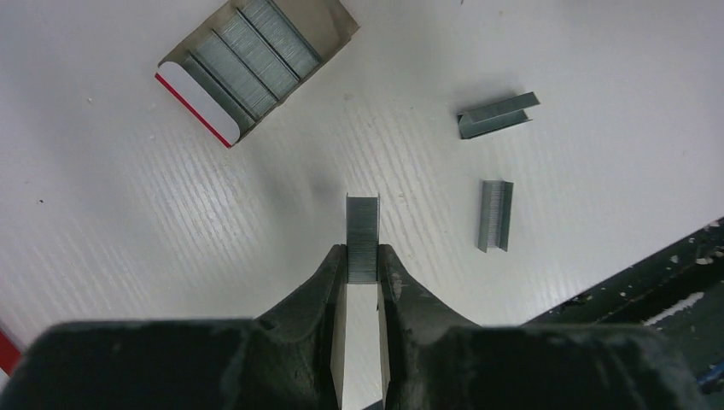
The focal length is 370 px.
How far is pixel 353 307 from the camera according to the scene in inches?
7.23

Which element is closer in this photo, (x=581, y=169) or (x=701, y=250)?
(x=581, y=169)

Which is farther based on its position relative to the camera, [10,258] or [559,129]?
[559,129]

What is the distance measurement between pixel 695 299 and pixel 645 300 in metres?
0.03

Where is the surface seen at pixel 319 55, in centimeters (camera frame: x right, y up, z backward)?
(-2.0, 6.3, -15.6)

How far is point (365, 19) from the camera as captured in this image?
0.16 m

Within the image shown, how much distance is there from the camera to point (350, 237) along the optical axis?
0.15 m

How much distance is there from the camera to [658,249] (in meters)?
0.22

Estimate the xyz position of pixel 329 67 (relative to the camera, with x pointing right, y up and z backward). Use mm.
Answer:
(-17, 61, -161)

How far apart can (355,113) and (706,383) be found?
294 millimetres

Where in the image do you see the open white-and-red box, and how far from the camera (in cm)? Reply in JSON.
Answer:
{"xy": [256, 69], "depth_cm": 15.2}

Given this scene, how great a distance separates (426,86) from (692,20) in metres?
0.16

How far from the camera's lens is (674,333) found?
0.23 m

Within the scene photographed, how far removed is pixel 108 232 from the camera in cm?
15.2

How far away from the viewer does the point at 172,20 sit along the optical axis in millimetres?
145

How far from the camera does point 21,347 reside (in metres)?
0.15

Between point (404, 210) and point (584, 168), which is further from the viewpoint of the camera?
point (584, 168)

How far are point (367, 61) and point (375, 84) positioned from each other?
0.01m
